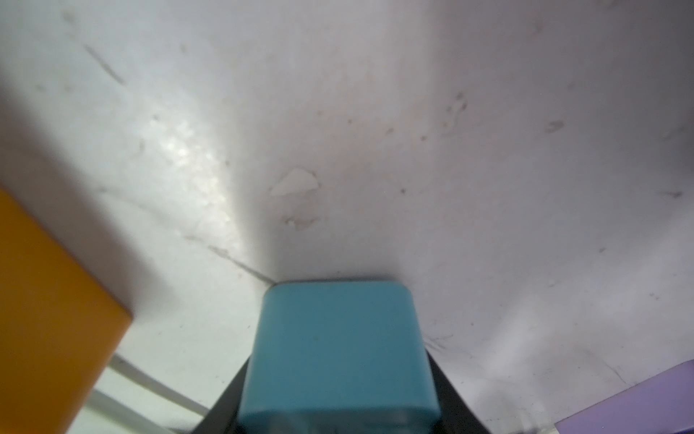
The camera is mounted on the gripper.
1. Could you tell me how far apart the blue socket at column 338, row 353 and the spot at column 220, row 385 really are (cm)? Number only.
8.3
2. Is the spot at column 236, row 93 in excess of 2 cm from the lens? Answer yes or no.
yes
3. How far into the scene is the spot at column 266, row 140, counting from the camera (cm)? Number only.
4.9
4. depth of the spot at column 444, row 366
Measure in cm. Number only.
13.1
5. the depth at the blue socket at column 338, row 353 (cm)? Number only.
6.3
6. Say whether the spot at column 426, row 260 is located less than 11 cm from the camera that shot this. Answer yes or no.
yes
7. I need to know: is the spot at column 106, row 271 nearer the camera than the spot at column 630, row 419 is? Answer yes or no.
yes
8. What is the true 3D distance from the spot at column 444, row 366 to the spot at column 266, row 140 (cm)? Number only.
14.1
